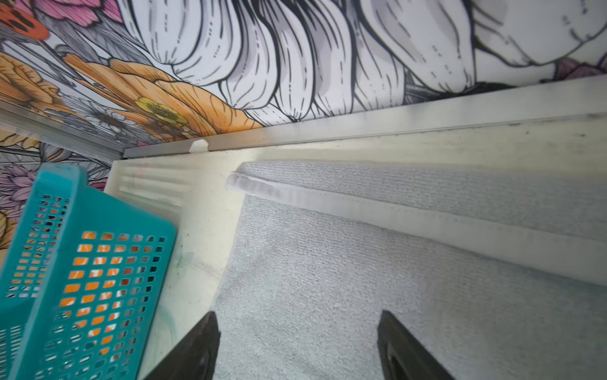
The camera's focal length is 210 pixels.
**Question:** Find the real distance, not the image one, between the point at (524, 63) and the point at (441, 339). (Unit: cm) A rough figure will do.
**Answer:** 15

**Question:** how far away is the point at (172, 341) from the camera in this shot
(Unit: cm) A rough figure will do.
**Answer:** 23

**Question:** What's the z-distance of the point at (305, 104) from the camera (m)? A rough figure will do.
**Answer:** 0.20

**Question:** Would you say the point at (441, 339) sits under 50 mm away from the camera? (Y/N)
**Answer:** N

